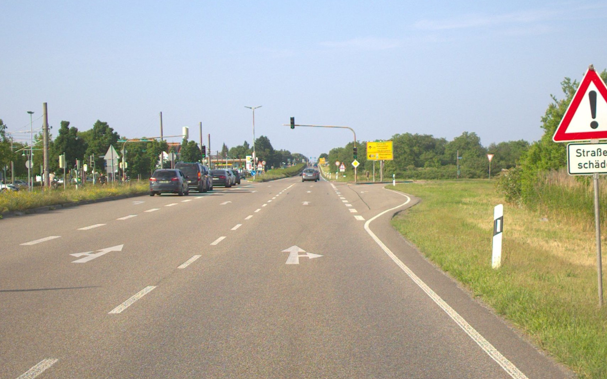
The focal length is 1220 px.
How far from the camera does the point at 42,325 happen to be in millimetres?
11547

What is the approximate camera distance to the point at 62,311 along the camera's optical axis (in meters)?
12.7

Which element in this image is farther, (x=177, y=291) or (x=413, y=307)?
(x=177, y=291)

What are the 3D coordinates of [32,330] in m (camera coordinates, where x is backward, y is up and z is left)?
(-11.24, -1.29, 2.50)

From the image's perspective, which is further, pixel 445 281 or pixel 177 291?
pixel 445 281

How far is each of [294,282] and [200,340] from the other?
5.65 m

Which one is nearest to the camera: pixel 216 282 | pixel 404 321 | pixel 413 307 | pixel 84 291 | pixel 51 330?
pixel 51 330

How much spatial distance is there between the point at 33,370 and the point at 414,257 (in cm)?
1234

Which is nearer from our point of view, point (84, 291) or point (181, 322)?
point (181, 322)

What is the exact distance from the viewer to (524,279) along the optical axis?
15195 millimetres

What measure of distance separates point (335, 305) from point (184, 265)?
5752mm

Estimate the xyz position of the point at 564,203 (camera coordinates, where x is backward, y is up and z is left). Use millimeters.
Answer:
(-34942, -394, -7459)

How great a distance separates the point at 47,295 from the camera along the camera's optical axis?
14.1 m

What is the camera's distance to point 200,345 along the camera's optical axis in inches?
409

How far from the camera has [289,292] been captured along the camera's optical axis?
1476 cm

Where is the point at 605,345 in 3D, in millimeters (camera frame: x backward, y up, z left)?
(-9449, -1197, -2341)

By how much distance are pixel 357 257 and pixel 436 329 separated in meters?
9.22

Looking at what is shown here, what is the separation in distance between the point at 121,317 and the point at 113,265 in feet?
21.1

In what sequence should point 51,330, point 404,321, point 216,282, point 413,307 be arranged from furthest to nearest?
point 216,282 → point 413,307 → point 404,321 → point 51,330

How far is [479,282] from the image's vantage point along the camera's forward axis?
609 inches

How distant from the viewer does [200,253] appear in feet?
69.6

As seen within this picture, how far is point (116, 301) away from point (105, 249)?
8.51 metres

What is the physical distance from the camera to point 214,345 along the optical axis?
10350mm
